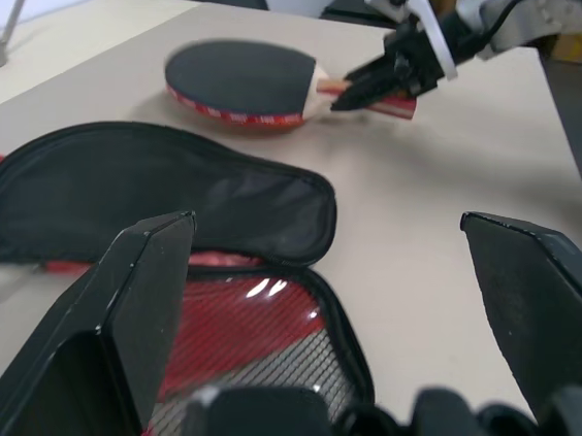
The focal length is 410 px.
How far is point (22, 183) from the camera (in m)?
0.308
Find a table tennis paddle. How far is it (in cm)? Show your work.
Location: (240, 98)
Opposite edges: (165, 75), (342, 91)
Apparent span = √((342 − 165)² + (91 − 75)²) = 178 px
Actual span ≈ 17.8 cm
Depth = focal length × actual span ÷ apparent span = 410 × 17.8 ÷ 178 = 41.0 cm
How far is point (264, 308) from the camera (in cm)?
24.2
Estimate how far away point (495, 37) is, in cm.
33.4
